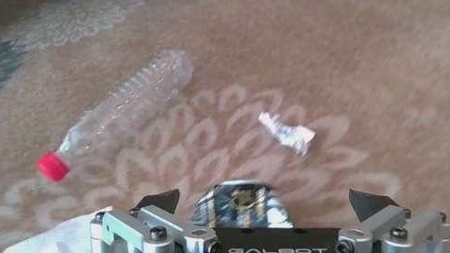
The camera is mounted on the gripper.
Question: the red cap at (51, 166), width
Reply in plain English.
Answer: Probably around 31 mm.

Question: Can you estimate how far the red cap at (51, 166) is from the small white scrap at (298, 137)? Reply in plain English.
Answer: Roughly 267 mm in a straight line.

